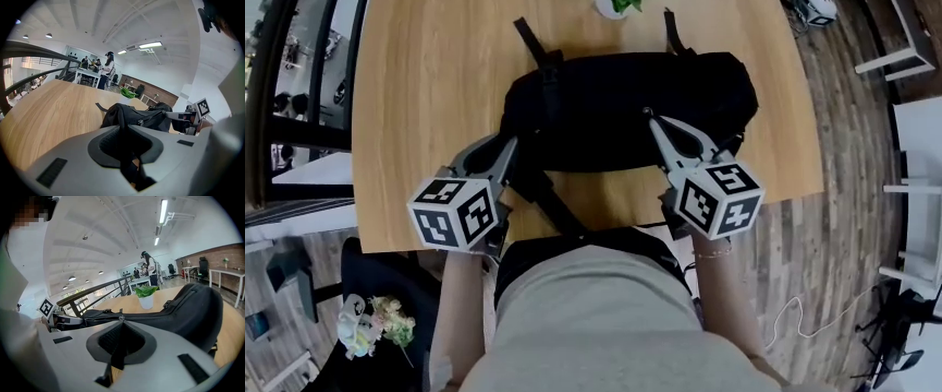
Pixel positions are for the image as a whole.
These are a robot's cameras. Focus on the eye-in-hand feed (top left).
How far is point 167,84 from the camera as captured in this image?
245.2 centimetres

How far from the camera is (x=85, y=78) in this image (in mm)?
2881

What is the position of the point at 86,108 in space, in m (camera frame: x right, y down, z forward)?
(-0.189, 0.062, 0.273)

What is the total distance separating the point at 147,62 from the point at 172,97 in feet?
9.187

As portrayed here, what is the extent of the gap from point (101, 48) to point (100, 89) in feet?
19.383

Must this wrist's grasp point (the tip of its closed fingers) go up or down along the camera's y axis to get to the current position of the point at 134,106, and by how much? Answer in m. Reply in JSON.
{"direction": "down", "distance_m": 0.043}

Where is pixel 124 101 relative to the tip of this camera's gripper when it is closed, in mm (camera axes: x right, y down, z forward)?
(7, -23, 326)

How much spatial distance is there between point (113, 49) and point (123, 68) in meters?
2.120

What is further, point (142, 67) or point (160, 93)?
point (142, 67)

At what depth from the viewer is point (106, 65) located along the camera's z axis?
170.2 centimetres

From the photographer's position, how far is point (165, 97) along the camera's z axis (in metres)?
2.548

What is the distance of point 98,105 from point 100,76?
1753 millimetres

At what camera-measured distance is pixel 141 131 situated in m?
0.076

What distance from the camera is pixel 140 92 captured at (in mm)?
3530

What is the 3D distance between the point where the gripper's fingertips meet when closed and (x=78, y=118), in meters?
0.216

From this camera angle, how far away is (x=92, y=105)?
32.4 cm

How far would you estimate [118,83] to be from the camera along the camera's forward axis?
6081mm

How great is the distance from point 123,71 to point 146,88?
10.651 feet

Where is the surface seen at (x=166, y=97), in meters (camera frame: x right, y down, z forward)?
(2.192, 0.029, 2.500)

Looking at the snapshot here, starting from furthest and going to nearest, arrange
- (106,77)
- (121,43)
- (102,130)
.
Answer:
(121,43) → (106,77) → (102,130)

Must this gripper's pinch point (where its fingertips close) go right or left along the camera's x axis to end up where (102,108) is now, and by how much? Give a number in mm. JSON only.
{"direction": "left", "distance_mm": 129}

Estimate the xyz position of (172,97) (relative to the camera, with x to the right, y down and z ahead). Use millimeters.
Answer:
(2396, -9, 2253)

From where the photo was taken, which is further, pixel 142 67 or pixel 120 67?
pixel 120 67

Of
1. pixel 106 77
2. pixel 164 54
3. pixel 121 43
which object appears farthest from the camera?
pixel 121 43

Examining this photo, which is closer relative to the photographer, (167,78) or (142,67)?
(167,78)

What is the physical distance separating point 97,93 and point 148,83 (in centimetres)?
350.5

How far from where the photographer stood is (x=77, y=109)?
23.4cm
